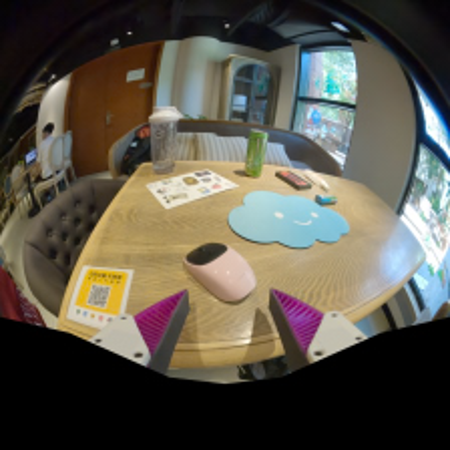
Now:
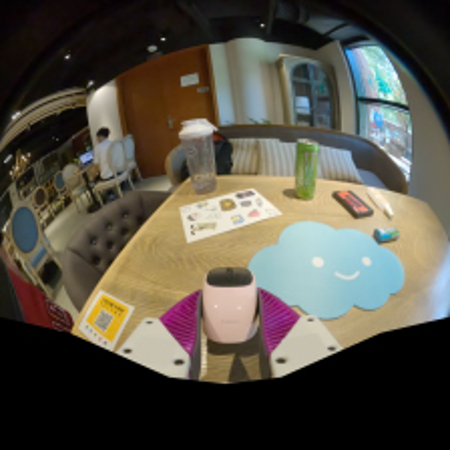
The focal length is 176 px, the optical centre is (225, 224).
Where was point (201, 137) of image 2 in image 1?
[169, 122]
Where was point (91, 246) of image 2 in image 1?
[47, 238]
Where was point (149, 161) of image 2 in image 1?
[84, 159]
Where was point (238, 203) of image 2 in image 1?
[199, 180]
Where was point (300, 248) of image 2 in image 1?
[262, 207]
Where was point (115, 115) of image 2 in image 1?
[60, 110]
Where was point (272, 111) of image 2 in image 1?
[207, 107]
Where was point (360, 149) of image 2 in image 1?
[294, 143]
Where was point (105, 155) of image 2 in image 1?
[47, 152]
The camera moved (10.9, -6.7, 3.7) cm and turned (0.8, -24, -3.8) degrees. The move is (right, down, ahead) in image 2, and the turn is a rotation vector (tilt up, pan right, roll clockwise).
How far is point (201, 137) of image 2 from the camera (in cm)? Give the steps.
Match in image 1: (169, 122)
Lens distortion: too large to triangulate
Depth: about 41.6 cm
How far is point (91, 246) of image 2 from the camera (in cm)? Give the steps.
Match in image 1: (47, 238)
Lens distortion: too large to triangulate
Depth: about 54.5 cm
